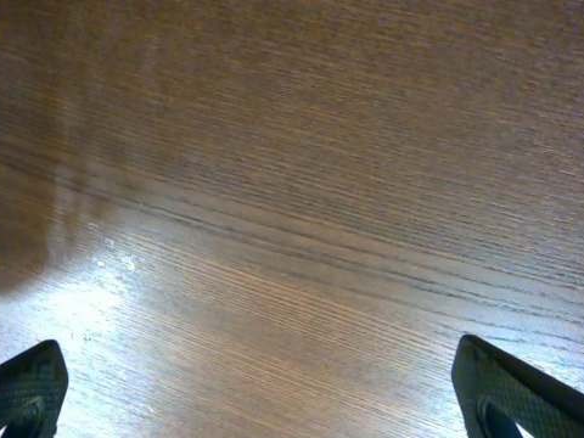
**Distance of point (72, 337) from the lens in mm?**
238 millimeters

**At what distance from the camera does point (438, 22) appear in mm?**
145 millimeters

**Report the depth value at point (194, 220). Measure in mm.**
192 millimeters

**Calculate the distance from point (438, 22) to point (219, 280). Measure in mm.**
147 millimeters

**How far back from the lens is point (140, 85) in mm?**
174 millimeters

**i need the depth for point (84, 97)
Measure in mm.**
181 millimeters

